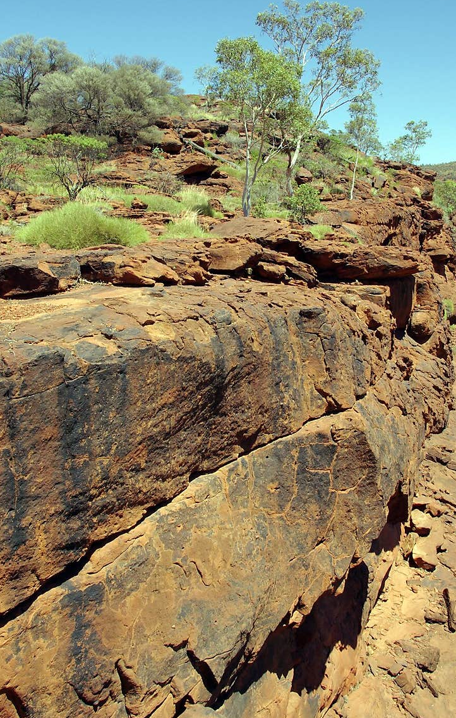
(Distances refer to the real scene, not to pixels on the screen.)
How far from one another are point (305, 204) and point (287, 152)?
44.4 ft

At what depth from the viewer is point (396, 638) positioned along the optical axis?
673 centimetres

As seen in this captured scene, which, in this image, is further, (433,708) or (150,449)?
(433,708)

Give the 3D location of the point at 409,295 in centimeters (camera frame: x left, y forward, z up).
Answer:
(-402, 1012, 141)

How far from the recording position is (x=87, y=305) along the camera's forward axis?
4176mm

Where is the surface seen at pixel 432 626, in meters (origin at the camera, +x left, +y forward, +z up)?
(-3.08, 6.87, -4.02)

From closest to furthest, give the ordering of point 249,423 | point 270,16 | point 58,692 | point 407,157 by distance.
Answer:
point 58,692 < point 249,423 < point 270,16 < point 407,157

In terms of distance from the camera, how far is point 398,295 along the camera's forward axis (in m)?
9.39

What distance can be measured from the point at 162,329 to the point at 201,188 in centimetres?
1333

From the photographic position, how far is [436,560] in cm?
788

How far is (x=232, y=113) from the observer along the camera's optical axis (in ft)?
82.8

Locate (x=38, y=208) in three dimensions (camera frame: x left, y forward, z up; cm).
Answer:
(405, 982, 320)

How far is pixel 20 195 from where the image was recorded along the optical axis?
436 inches

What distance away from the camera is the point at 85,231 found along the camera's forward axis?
7131mm

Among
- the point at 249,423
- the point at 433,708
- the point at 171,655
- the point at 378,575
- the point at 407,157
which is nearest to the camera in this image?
the point at 171,655

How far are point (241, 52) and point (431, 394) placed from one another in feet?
43.5

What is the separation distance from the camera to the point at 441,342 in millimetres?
12225

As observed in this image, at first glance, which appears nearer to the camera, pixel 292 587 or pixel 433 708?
pixel 292 587

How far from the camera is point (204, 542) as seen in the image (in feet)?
13.1

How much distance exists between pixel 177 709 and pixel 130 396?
249 centimetres

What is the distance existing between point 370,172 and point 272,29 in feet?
34.7

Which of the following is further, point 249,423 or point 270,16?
point 270,16

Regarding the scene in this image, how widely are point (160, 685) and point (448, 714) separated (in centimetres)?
463
